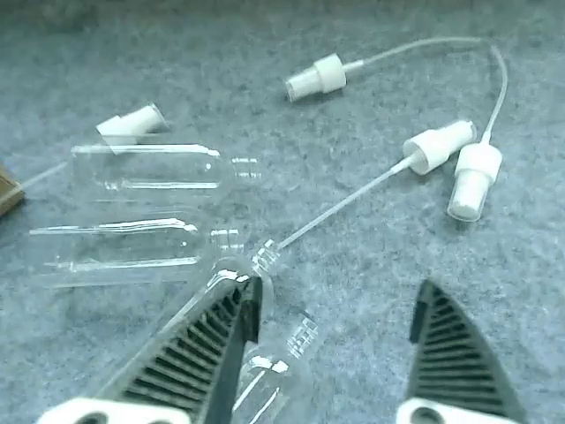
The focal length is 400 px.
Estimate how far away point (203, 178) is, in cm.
26.0
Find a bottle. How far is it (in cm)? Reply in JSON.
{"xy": [157, 174], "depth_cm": 26.5}
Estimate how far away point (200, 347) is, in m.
0.094
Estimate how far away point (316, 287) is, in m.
0.218
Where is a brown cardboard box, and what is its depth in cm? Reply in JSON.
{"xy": [9, 187], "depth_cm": 25.0}
